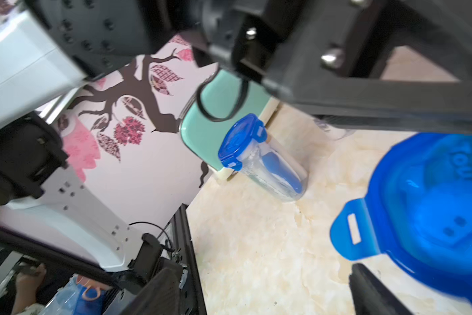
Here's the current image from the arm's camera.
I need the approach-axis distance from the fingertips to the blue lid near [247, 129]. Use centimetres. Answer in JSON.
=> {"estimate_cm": 24.9}
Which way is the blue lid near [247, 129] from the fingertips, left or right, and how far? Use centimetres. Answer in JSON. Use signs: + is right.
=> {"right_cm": -2.5}
